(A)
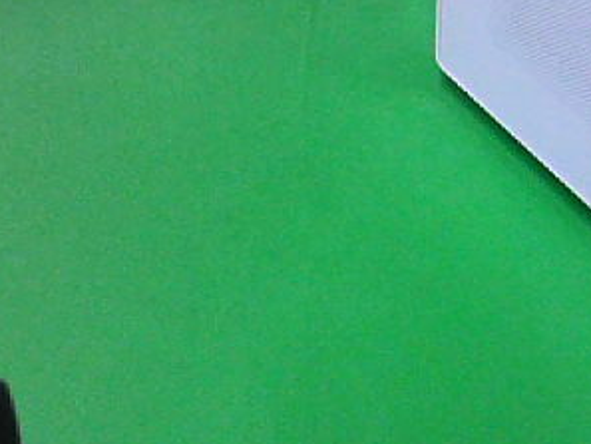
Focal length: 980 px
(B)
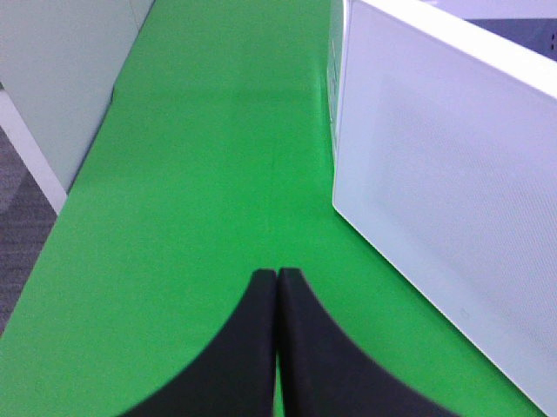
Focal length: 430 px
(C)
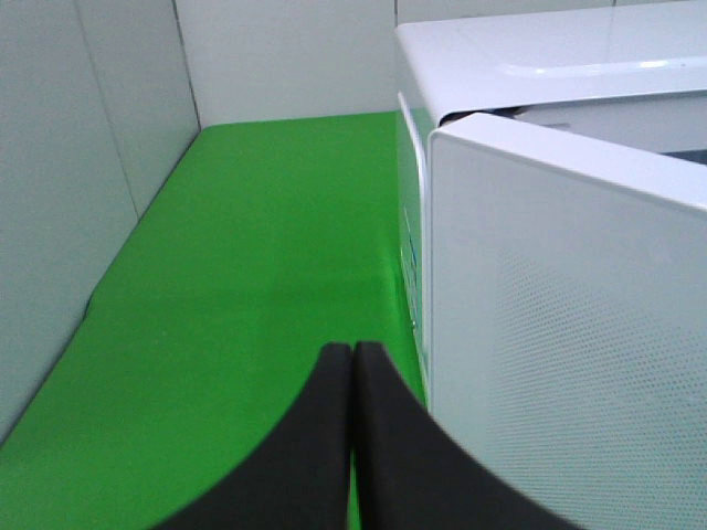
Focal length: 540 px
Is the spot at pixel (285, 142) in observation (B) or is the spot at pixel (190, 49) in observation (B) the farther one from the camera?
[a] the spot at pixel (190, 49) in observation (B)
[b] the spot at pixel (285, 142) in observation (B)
a
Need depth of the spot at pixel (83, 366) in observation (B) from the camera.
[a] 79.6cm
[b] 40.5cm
b
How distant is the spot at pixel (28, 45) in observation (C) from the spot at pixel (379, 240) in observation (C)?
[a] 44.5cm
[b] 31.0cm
a
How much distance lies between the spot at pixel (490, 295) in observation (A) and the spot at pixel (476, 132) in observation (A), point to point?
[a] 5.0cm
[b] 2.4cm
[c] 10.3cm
c
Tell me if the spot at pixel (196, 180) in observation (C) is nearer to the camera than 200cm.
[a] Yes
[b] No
a
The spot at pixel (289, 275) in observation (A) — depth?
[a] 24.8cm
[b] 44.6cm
b
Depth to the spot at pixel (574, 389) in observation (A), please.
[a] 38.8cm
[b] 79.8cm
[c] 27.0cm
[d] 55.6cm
a
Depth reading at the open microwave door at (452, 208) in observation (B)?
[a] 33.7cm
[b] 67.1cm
a
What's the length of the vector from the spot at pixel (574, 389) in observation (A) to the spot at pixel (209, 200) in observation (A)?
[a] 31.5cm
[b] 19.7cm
b
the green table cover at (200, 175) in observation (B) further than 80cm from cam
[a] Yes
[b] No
b
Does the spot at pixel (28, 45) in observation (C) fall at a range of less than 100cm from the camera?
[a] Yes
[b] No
a
